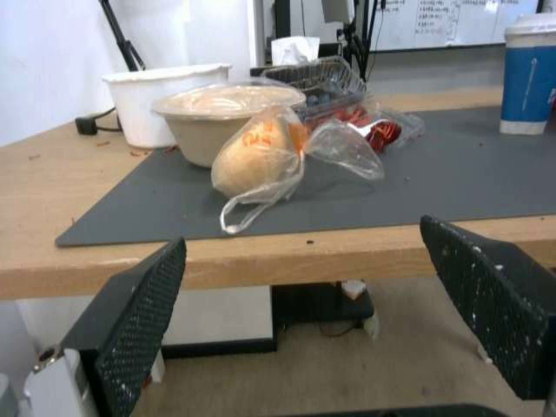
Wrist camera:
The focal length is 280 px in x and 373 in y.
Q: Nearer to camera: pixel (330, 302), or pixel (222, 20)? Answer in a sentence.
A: For pixel (330, 302) versus pixel (222, 20), closer to the camera is pixel (222, 20).
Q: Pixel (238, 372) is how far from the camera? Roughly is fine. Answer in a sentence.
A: In this image, the depth of pixel (238, 372) is roughly 110 cm.
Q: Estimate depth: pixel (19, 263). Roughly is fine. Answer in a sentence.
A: The depth of pixel (19, 263) is 24 cm.
